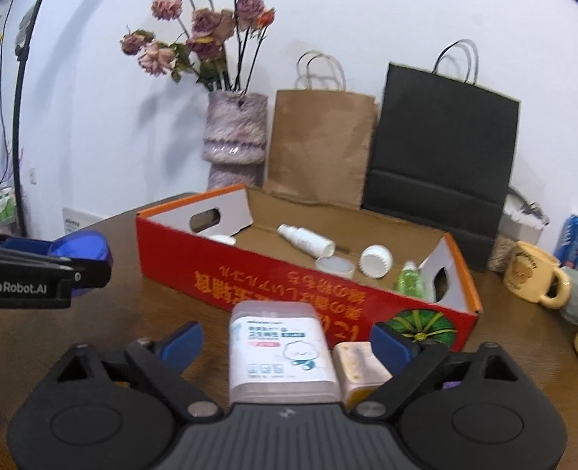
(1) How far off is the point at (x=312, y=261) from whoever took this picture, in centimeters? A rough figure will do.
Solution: Approximately 38 centimeters.
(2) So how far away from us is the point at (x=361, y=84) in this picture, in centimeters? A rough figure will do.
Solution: It's roughly 52 centimeters from the lens.
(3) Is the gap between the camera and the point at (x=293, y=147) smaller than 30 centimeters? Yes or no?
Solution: no
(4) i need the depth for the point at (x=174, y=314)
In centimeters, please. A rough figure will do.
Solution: 24 centimeters from the camera.
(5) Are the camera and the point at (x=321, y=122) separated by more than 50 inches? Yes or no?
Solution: no
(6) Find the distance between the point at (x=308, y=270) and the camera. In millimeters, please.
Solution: Its depth is about 204 millimeters.
